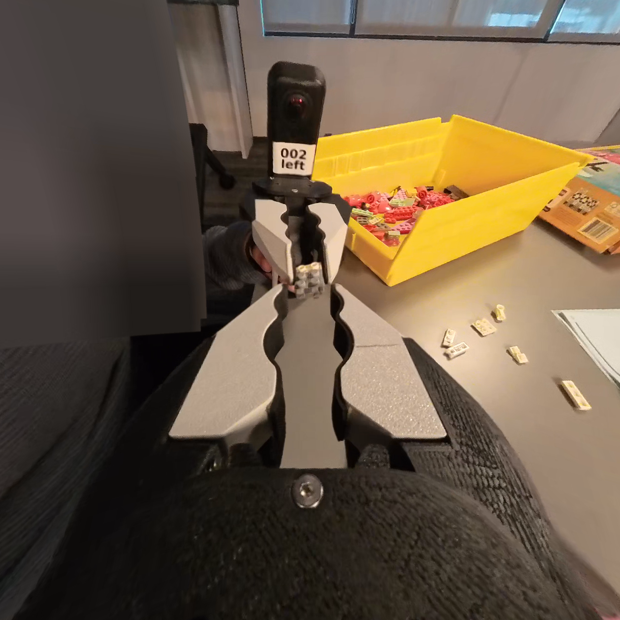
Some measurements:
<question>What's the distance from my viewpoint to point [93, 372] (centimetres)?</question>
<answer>Its depth is about 20.0 cm.</answer>
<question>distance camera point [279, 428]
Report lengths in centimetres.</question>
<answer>Approximately 20.2 cm.</answer>
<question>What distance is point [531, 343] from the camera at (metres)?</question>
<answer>Depth: 0.259 m.</answer>
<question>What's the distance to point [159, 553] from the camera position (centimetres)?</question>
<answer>It's about 4.3 cm away.</answer>
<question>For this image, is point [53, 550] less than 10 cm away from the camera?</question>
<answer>no</answer>
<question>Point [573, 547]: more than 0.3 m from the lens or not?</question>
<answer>no</answer>
